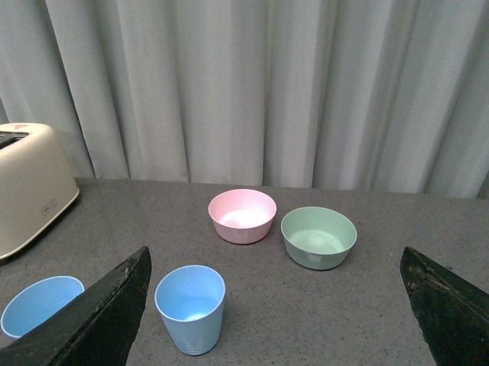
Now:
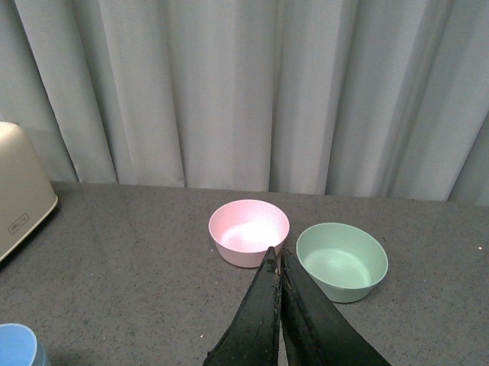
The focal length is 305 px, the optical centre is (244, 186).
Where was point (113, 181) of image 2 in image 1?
[126, 177]
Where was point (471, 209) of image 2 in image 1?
[439, 199]
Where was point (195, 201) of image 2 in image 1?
[198, 193]
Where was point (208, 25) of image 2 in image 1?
[208, 43]
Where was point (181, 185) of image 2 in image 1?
[185, 180]
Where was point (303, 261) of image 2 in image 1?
[288, 237]
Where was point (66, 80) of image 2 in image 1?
[90, 88]
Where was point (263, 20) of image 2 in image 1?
[254, 39]
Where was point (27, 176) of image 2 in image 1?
[56, 168]
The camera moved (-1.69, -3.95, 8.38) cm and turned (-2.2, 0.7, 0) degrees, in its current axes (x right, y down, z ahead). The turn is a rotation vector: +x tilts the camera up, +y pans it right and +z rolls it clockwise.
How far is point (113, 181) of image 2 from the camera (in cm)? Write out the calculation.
Same point in image 1: (126, 177)
Lens distortion: small
Without the rotation = (126, 177) rotated by (2.2, -0.7, 0) degrees = (121, 165)
Disparity in y = 165 - 181 = -16 px
Pixels from centre = 165 - 186 = -21 px
Depth = (focal length · move down - pixels from centre · move ahead) / disparity = (305 · (-3.95) - (-21) · 8.38) / (-16) = (-1204.75 - (-175.98)) / (-16) = -1028.77 / (-16) = 64.3 cm
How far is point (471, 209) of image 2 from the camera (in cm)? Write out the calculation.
Same point in image 1: (439, 199)
Lens distortion: small
Without the rotation = (439, 199) rotated by (2.2, -0.7, 0) degrees = (434, 187)
Disparity in x = 434 - 471 = -37 px
Pixels from centre = 434 - 244 = 190 px
Depth = (focal length · move right - pixels from centre · move ahead) / disparity = (305 · (-1.69) - 190 · 8.38) / (-37) = (-515.45 - 1592.2) / (-37) = -2107.65 / (-37) = 57.0 cm
